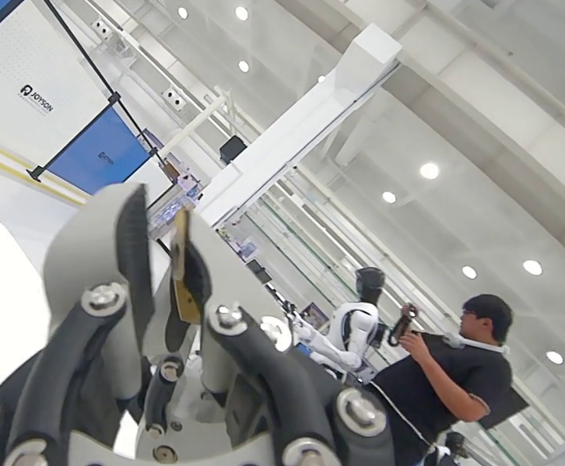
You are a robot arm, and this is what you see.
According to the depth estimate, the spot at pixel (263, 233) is 25.7 feet from the camera.
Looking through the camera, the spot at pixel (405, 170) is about 25.3 feet away.
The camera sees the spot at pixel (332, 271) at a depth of 25.9 feet.
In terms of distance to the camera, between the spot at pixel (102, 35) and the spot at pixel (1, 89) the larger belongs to the spot at pixel (102, 35).
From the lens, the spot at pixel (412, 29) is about 21.1 feet away.
